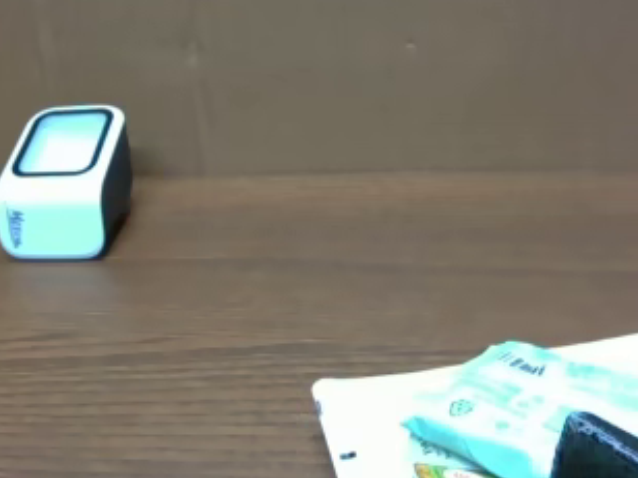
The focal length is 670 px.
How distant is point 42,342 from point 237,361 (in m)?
0.131

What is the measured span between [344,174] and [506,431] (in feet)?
1.291

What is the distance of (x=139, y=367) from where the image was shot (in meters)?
0.397

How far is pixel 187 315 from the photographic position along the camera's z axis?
442 millimetres

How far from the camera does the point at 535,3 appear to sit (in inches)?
22.42

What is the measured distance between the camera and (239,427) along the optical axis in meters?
0.353

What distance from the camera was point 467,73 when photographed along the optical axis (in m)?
0.600

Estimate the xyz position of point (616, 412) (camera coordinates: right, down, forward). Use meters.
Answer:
(0.110, 0.065, 0.274)

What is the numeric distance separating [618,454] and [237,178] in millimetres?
566

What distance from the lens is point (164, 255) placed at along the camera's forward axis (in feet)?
1.682

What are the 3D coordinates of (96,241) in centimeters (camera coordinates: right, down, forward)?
(-17.4, 0.2, 50.7)

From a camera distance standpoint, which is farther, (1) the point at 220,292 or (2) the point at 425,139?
(2) the point at 425,139

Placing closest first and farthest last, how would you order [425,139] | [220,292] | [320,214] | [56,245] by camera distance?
1. [220,292]
2. [56,245]
3. [320,214]
4. [425,139]

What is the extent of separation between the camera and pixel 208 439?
0.345 meters

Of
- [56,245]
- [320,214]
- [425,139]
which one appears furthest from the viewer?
[425,139]

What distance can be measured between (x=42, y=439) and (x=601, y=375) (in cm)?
27.0

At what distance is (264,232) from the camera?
54.2 cm

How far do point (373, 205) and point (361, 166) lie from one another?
83mm

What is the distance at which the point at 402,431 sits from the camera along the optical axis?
1.032 ft

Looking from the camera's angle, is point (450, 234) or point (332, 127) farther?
point (332, 127)

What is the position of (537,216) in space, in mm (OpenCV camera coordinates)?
(166, -19, 548)

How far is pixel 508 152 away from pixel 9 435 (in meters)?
0.476
